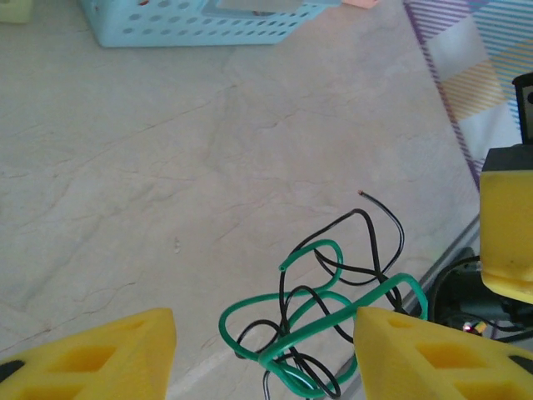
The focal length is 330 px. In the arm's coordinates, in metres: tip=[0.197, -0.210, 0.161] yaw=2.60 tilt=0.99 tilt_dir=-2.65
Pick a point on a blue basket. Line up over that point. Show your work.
Blue basket: at (121, 22)
Where the gripper would land: (121, 322)
Offset right in the image ≈ -0.036 m
Offset up in the image ≈ 0.185 m
Image right, in the arm's axes = (cos(yaw), sin(yaw)) = (cos(2.60), sin(2.60)) = (-0.857, 0.516)
Image up, in the arm's axes = (-sin(yaw), cos(yaw)) = (-0.516, -0.857)
Move = offset right × image right + offset up × image up = -0.036 × (-0.857, 0.516) + 0.185 × (-0.516, -0.857) = (-0.065, -0.177) m
Target = tip + move = (0.197, -0.210) + (-0.065, -0.177) = (0.132, -0.387) m
Distance to move = √((-0.065)² + (-0.177)²) = 0.189 m
Lined up to begin with (within 0.02 m)? 0.189 ≥ 0.02, so no
